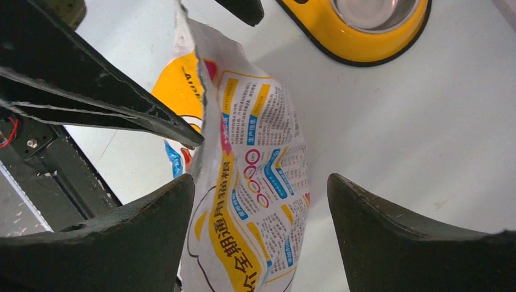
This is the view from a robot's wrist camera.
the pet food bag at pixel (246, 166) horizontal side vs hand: left
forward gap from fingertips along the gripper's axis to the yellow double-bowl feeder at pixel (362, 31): 30.1 centimeters
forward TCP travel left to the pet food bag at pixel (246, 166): 8.5 centimeters
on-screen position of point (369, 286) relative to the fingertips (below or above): below
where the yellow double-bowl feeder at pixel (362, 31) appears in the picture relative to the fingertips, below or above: above
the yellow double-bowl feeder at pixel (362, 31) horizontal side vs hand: right
